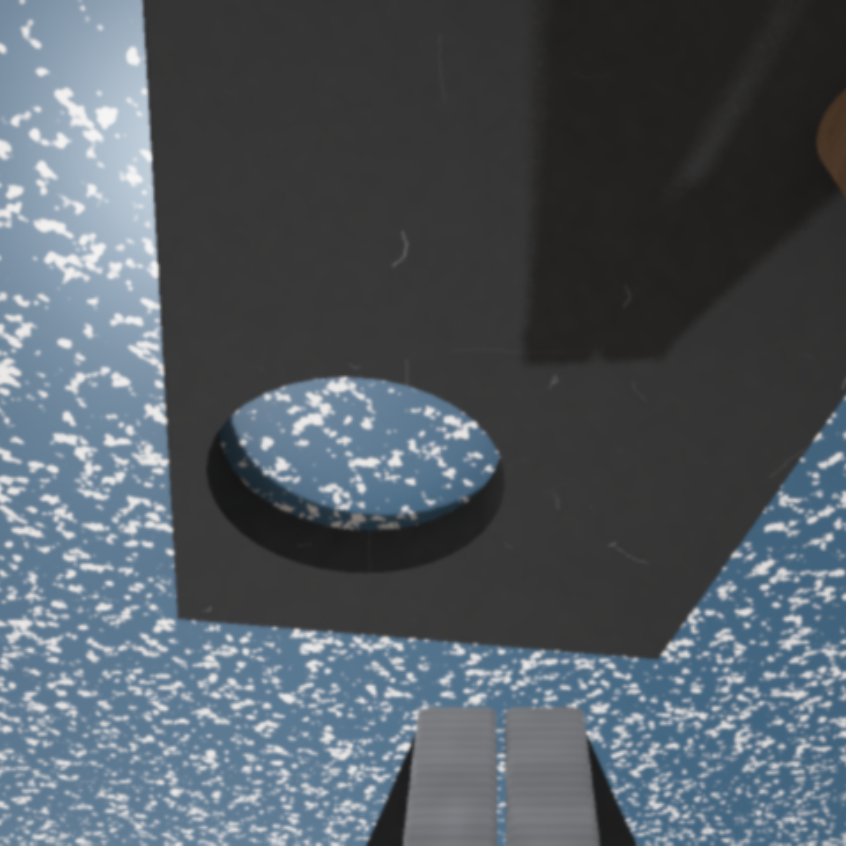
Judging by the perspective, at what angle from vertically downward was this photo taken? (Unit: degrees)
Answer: 45
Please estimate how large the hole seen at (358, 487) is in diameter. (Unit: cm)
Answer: 4
